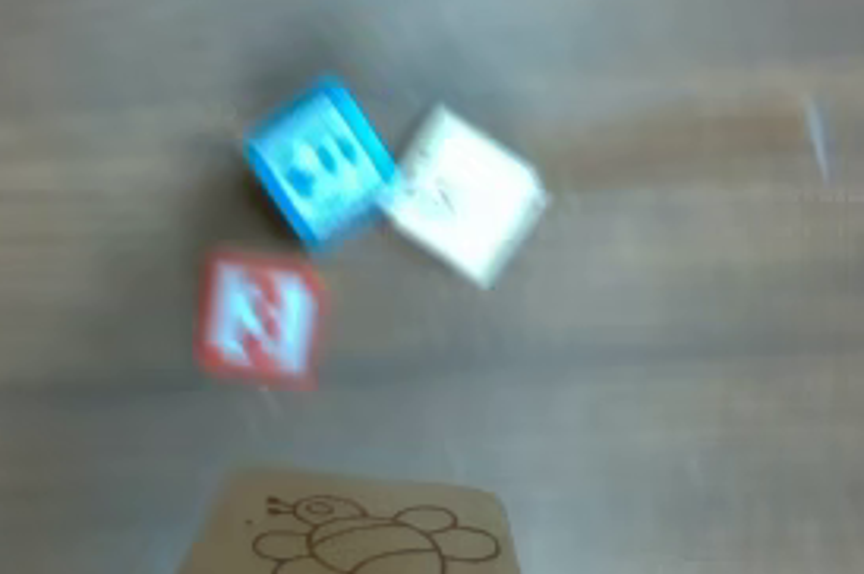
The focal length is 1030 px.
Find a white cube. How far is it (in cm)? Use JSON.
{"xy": [465, 206], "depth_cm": 25.6}
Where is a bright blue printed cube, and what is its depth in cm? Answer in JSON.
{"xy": [316, 152], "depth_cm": 25.7}
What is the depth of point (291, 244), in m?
0.290
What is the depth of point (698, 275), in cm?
29.0
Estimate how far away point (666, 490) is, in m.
0.305
